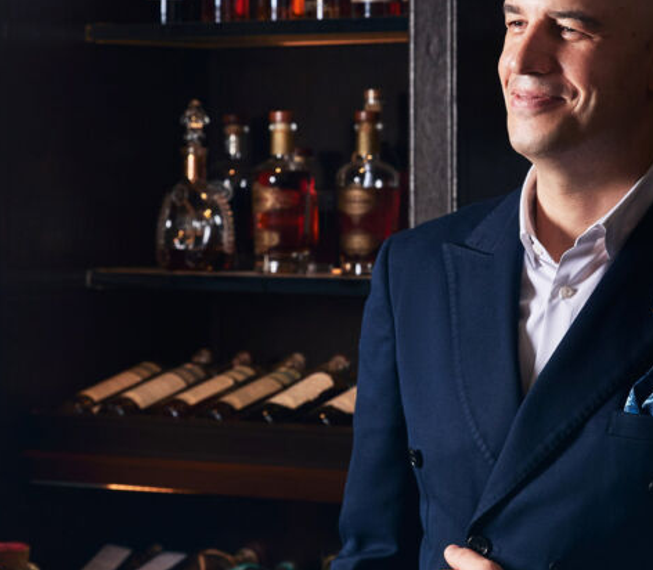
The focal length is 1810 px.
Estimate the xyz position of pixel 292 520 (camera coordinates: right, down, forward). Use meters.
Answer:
(-0.07, 0.47, 3.62)

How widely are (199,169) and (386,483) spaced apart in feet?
5.58

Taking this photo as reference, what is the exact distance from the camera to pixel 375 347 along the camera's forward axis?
6.70 ft

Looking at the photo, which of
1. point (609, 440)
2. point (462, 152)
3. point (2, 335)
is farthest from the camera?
point (2, 335)

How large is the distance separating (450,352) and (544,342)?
0.10m

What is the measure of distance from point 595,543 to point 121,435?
67.0 inches

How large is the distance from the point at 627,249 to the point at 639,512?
0.91ft

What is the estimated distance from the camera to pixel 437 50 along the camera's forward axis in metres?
2.95

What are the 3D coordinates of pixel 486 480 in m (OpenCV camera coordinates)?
(0.17, 0.20, 1.88)

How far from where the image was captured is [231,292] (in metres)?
3.70

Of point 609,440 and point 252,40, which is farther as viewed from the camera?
point 252,40

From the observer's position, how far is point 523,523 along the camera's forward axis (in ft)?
6.02

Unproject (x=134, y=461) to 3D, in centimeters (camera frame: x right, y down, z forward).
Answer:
(-35, 33, 336)

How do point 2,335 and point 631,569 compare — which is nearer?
point 631,569

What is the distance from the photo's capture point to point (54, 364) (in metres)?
3.55

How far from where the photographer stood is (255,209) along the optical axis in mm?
3522

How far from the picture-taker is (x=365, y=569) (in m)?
2.04

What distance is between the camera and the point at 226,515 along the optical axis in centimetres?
365

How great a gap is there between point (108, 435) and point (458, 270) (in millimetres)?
1539

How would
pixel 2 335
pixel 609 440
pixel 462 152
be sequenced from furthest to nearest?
pixel 2 335
pixel 462 152
pixel 609 440

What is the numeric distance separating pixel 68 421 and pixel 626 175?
175 centimetres

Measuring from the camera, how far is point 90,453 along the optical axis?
3411 millimetres

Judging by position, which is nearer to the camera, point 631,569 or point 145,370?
point 631,569
